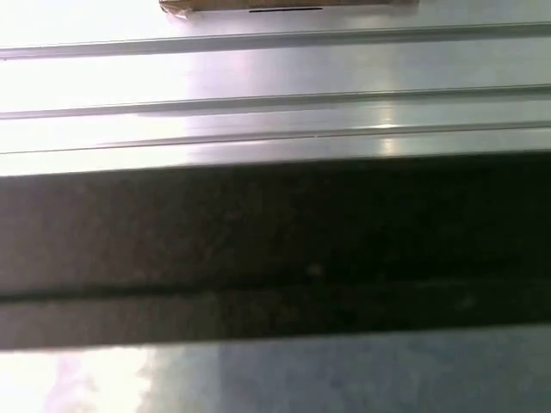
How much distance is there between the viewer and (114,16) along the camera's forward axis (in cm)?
20.2

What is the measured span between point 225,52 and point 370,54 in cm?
8.6

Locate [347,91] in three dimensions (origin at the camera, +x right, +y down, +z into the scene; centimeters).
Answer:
(4.3, -6.9, 19.9)

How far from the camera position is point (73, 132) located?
19.9cm

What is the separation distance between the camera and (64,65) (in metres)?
0.200

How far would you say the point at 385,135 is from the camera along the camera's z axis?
0.651ft

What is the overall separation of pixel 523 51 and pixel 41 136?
0.289 metres

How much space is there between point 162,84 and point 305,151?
93 mm

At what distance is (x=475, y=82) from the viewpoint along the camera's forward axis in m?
0.199

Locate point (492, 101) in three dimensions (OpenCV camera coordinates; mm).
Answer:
(129, -64, 198)

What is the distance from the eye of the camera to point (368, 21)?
202mm

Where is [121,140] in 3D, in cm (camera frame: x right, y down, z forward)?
(-8.9, -4.1, 19.9)

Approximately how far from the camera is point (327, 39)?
0.660 feet

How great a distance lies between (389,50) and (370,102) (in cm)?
3.4

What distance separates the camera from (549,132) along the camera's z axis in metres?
0.199

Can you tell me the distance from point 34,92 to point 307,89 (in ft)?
0.529

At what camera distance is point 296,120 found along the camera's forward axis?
19.9cm

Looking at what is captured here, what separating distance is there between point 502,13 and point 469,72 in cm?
4.2
